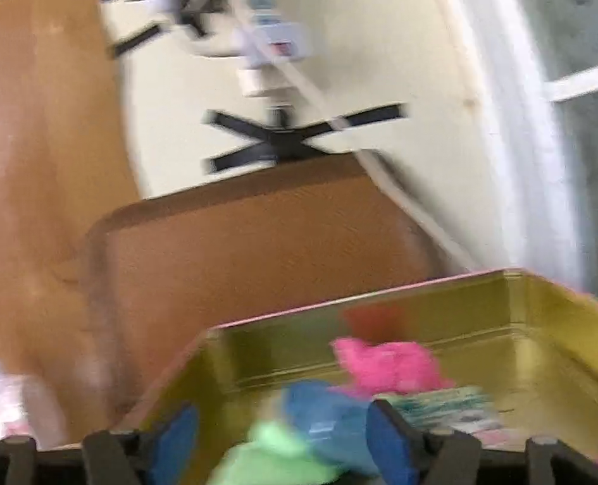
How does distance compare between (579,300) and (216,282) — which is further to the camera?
(216,282)

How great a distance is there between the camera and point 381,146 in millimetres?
529

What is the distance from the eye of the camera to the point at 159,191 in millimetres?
488

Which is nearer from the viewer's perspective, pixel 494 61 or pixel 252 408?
pixel 252 408

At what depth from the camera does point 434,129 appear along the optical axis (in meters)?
0.540

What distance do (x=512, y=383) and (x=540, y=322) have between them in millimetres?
72

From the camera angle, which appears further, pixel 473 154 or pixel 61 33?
pixel 473 154

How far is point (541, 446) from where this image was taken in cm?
7.8

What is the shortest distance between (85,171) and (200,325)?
21.1 centimetres

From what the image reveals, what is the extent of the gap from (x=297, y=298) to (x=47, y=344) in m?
0.287

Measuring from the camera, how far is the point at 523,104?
506 mm

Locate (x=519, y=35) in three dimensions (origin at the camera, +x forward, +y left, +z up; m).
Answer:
(0.474, -0.259, 0.251)

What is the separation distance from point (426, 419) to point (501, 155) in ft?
1.319

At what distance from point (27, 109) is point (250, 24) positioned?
0.263 m

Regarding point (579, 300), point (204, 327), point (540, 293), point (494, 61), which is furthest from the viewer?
point (494, 61)

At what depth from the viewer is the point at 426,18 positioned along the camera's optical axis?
0.536 m

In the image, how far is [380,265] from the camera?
47.7 centimetres

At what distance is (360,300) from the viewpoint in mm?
423

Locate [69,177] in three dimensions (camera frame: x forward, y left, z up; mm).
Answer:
(466, 247, 76)

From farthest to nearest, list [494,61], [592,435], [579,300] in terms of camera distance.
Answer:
[494,61]
[579,300]
[592,435]

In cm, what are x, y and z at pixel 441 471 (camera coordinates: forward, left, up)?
(7.2, -2.5, -3.9)

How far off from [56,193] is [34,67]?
155mm

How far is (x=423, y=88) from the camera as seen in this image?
21.14 inches
